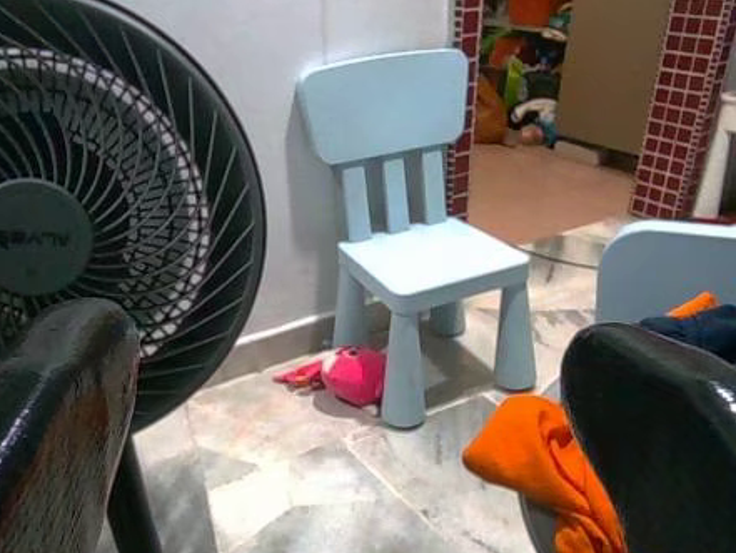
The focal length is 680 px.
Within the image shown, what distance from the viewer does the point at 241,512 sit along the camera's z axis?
3.676 ft

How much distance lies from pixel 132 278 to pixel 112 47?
0.133 m

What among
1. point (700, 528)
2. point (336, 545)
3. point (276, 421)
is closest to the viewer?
point (700, 528)

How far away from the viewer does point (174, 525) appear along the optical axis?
108.9 centimetres

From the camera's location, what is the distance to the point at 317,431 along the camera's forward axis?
1307mm

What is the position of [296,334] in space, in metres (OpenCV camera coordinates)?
(-0.164, 0.132, 1.497)

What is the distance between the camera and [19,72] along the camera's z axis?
356 millimetres

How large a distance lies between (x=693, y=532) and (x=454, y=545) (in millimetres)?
1083

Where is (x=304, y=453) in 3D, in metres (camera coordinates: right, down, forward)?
(-0.122, 0.336, 1.254)

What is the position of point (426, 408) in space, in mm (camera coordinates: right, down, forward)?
(116, 271, 1379)

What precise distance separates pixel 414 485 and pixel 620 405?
45.52 inches

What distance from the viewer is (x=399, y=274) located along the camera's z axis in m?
1.283

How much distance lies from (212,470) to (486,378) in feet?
2.032

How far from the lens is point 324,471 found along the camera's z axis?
1.211m

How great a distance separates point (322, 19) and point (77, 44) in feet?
3.300

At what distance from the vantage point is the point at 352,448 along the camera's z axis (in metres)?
1.271

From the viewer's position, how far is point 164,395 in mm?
412

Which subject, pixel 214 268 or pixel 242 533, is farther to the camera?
pixel 242 533

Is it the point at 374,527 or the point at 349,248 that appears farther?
the point at 349,248

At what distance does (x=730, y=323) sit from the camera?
0.484m

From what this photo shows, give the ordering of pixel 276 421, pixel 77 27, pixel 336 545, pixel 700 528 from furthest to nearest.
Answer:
pixel 276 421 > pixel 336 545 > pixel 77 27 > pixel 700 528

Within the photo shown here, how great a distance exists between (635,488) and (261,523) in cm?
110.7

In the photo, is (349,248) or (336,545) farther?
(349,248)
